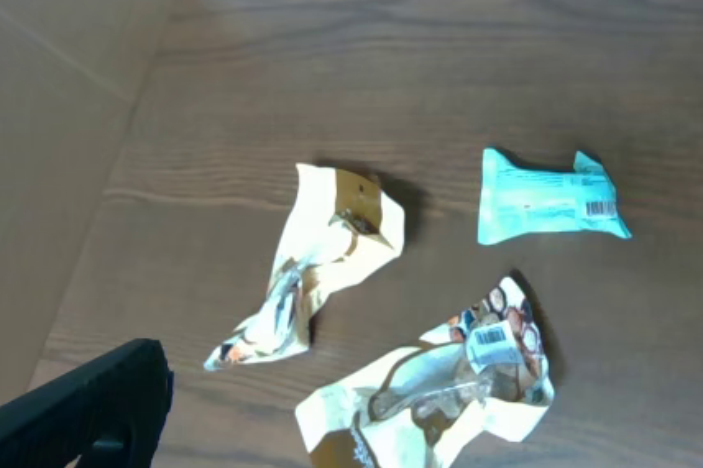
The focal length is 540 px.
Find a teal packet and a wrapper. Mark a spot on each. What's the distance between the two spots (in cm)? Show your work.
Teal packet: at (536, 201), depth: about 44.2 cm
Wrapper: at (342, 234), depth: about 47.5 cm
Offset in the image plane: about 16.8 cm
Depth offset = 47.5 - 44.2 = 3.3 cm
Straight-line distance = sqrt(offset in the image plane^2 + depth offset^2) = sqrt(16.8^2 + 3.3^2) = 17.1 cm
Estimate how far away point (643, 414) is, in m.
0.393
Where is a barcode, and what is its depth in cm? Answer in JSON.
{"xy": [601, 207], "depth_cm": 42.7}
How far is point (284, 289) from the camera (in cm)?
46.2
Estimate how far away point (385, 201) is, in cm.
48.3
